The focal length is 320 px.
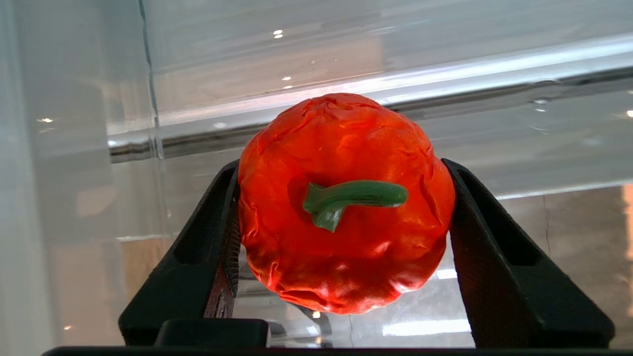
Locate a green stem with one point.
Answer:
(354, 197)

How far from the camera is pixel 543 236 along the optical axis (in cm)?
90.4

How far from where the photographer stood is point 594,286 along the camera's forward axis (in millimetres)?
885

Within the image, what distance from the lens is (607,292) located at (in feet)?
2.887
